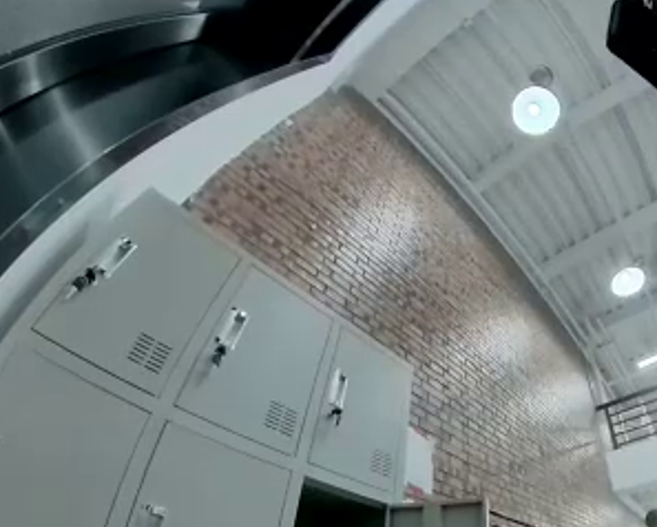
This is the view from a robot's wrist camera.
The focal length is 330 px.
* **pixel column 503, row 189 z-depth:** 4.1 m.
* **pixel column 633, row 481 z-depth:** 2.1 m.
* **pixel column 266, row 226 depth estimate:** 1.7 m.
